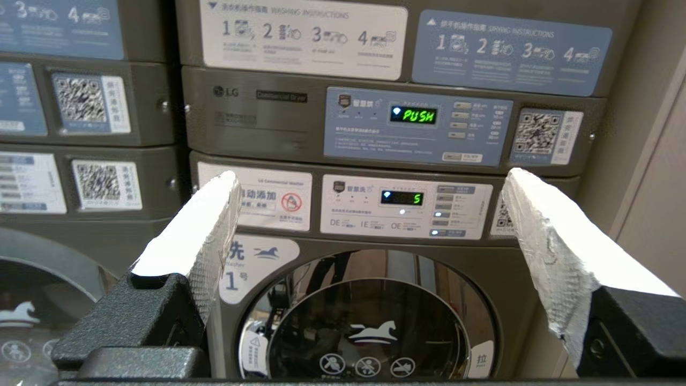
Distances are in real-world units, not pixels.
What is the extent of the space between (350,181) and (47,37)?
1.567ft

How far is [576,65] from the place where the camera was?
511mm

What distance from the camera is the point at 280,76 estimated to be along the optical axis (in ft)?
1.663

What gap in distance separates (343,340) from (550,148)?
515 millimetres

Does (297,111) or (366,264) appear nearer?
(297,111)

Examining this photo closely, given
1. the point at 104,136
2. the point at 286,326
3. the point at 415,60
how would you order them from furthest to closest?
the point at 286,326, the point at 104,136, the point at 415,60

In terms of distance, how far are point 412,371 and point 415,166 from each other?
0.460 meters

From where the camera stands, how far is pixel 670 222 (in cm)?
61.3

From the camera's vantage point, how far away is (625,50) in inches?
22.43

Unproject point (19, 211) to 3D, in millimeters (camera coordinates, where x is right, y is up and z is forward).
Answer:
(-538, -33, 581)

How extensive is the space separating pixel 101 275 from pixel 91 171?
20.6 centimetres

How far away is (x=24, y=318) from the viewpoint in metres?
0.679

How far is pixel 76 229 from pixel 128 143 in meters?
0.190

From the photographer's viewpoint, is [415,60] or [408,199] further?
[408,199]

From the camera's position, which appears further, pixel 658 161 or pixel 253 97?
pixel 658 161

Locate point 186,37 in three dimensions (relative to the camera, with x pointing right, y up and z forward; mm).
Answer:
(-226, 223, 506)

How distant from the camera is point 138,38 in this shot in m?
0.517

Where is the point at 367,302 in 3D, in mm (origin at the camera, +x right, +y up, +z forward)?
(46, -212, 672)

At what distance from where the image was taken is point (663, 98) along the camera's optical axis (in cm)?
54.1

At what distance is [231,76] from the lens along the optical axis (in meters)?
0.511

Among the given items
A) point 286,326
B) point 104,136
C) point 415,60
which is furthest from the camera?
point 286,326

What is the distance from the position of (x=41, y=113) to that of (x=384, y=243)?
572 millimetres

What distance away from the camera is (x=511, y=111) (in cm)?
52.9
